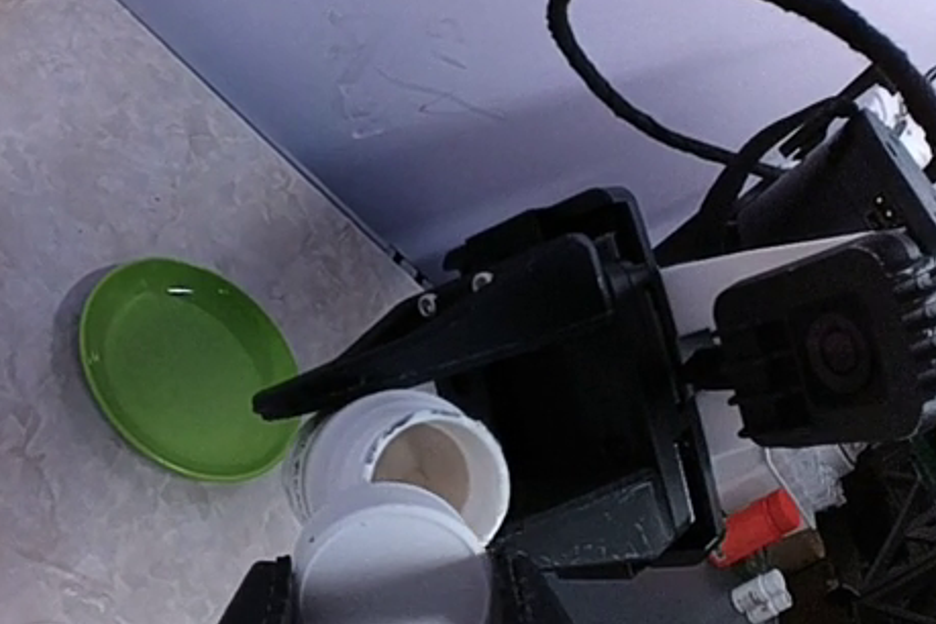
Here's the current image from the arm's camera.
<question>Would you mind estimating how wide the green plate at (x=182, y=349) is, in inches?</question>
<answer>Looks like 6 inches.</answer>
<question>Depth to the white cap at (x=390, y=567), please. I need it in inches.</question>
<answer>3 inches or so.</answer>
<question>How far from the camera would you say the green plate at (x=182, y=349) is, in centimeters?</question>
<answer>Maybe 43 centimeters.</answer>
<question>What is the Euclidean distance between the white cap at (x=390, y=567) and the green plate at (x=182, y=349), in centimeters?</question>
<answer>I get 36 centimeters.</answer>
